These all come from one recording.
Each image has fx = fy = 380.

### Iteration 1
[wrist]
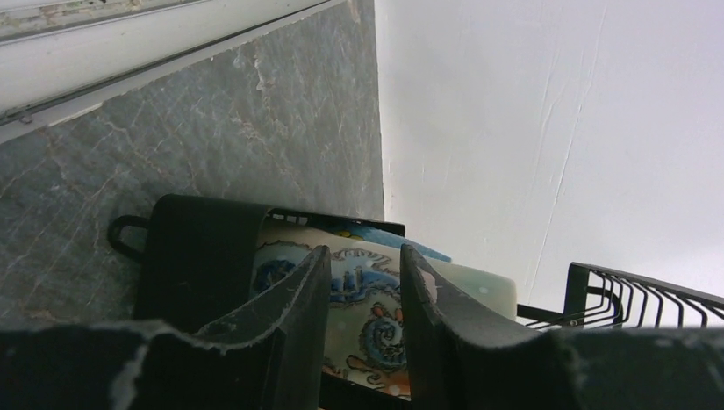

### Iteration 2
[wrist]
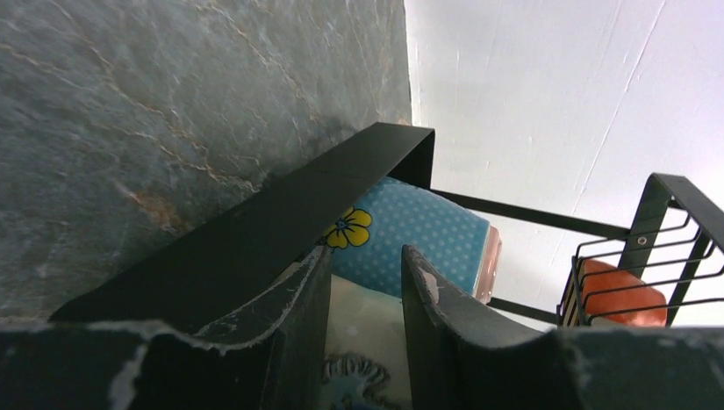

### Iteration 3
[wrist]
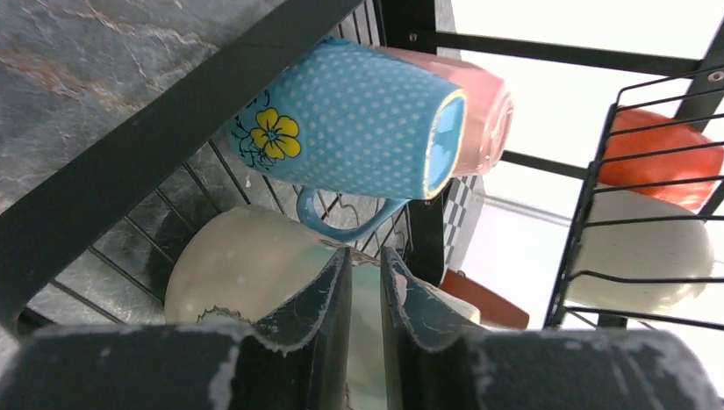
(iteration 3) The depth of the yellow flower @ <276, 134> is 17.7 cm.
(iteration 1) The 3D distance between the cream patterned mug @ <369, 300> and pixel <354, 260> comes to 1.9 cm.
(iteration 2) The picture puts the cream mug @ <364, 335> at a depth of 13.3 cm.
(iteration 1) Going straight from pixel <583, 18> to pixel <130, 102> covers 42.8 cm.
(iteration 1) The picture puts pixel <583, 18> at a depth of 38.9 cm.
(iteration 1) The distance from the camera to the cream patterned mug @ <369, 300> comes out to 16.2 cm.
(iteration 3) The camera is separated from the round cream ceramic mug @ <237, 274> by 17.9 cm.
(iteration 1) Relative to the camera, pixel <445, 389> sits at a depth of 6.2 cm.
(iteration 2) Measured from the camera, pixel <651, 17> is 34.9 cm away.
